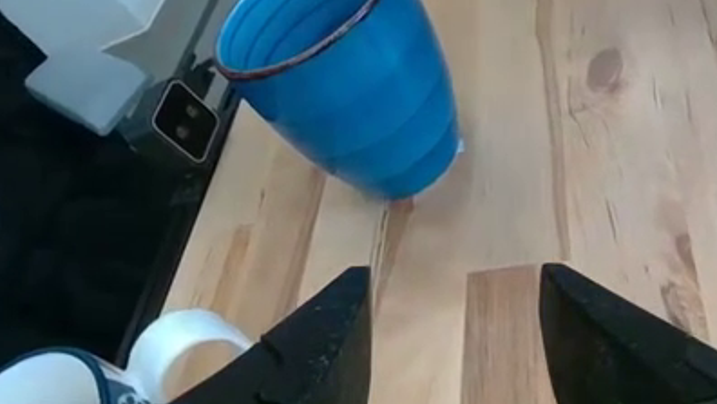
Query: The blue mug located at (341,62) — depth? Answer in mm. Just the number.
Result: 220
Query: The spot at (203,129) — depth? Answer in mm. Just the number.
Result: 395
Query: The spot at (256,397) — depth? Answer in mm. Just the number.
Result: 62
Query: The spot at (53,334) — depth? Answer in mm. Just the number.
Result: 377
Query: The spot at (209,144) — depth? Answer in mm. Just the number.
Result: 397
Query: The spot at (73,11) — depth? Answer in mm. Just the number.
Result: 3018
